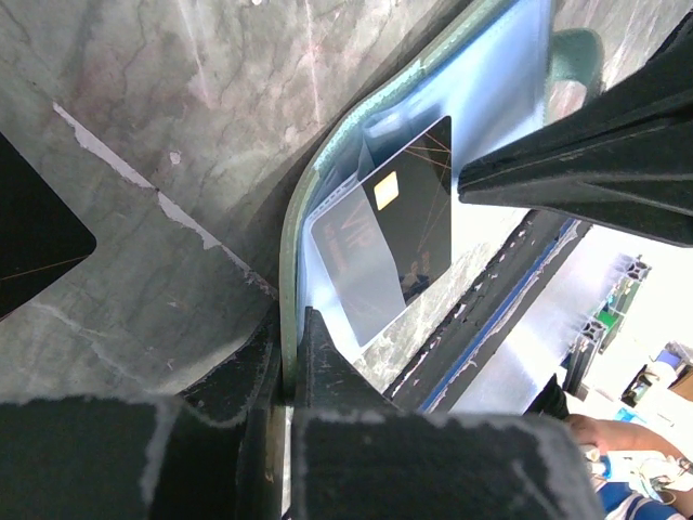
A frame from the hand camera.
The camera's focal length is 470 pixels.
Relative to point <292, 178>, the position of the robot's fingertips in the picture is lower.
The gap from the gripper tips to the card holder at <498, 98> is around 10.0 centimeters.
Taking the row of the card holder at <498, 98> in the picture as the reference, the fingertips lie below it.
